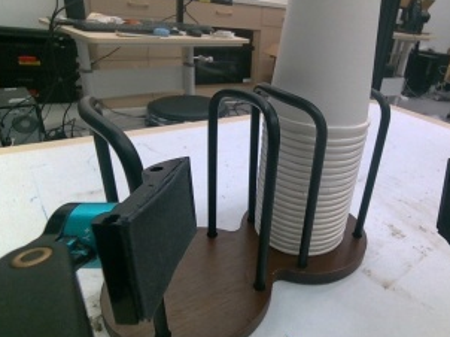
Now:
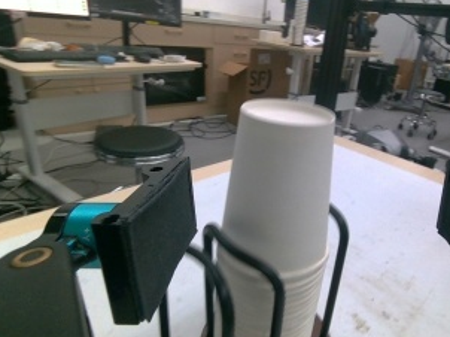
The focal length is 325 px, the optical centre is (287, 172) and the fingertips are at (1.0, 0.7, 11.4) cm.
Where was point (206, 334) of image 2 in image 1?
[247, 216]
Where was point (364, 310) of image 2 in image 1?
[400, 223]
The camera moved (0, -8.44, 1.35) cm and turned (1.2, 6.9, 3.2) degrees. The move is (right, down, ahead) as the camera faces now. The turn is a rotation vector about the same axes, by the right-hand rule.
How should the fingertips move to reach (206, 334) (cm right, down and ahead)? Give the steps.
Match in image 1: (247, 216)
Lens distortion: small
With the camera's turn undone = (247, 216) rotated by (-1.2, -6.9, -3.2) degrees = (209, 227)
Shift in y = 227 - 334 = -107 px
Pixels from centre = 227 - 172 = 55 px
Depth = (focal length * move down - pixels from centre * move ahead) / shift = (325 * (-8.44) - 55 * 1.35) / (-107) = (-2743 - 74.25) / (-107) = -2817.25 / (-107) = 26.3 cm
Right of the camera: about -6.7 cm
Down from the camera: about 13.2 cm
Offset = (right, down, depth) - fingertips = (-6.7, 13.2, 26.3) - (1.0, 0.7, 11.4) = (-7.7, 12.5, 14.9) cm
Would closing now pinch that exact spot? no
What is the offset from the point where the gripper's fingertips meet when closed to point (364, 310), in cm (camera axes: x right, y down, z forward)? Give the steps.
Match in image 1: (400, 223)
Lens distortion: small
With the camera's turn undone = (400, 223) rotated by (-1.2, -6.9, -3.2) degrees = (361, 223)
Shift in y = 223 - 310 = -87 px
Pixels from centre = 223 - 172 = 51 px
Depth = (focal length * move down - pixels from centre * move ahead) / shift = (325 * (-8.44) - 51 * 1.35) / (-87) = (-2743 - 68.85) / (-87) = -2811.85 / (-87) = 32.3 cm
Right of the camera = (x - centre x) * depth / focal length = (364 - 287) * 32.3 / 325 = 7.7 cm
Down from the camera = (y - centre y) * depth / focal length = (310 - 172) * 32.3 / 325 = 13.7 cm
Offset = (right, down, depth) - fingertips = (7.7, 13.7, 32.3) - (1.0, 0.7, 11.4) = (6.7, 13.0, 20.9) cm
Would closing now pinch that exact spot? no
